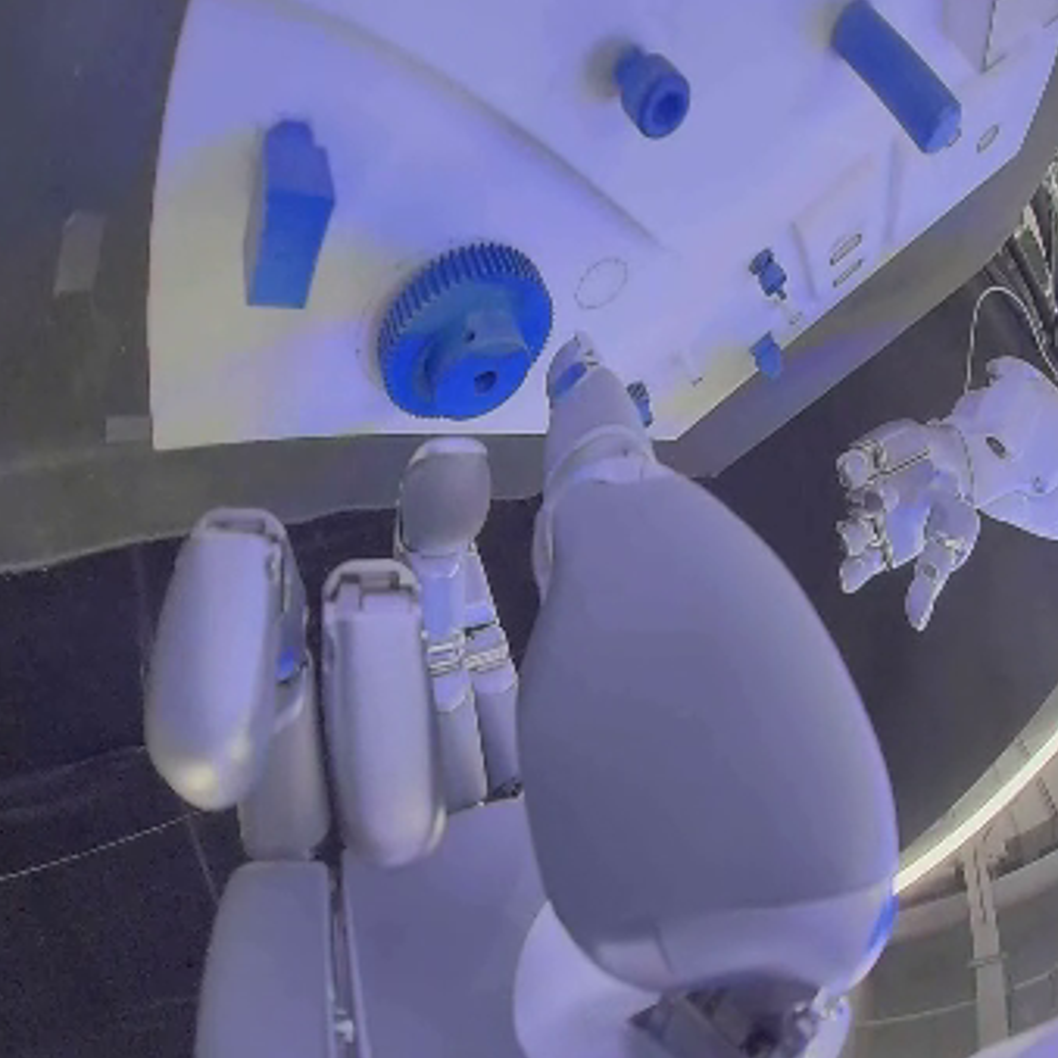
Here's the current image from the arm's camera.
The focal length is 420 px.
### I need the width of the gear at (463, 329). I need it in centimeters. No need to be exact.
6 cm

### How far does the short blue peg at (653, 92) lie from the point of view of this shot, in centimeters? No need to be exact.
6 cm

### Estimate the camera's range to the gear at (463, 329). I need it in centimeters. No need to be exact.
12 cm

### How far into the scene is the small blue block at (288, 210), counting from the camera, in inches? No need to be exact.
2 in

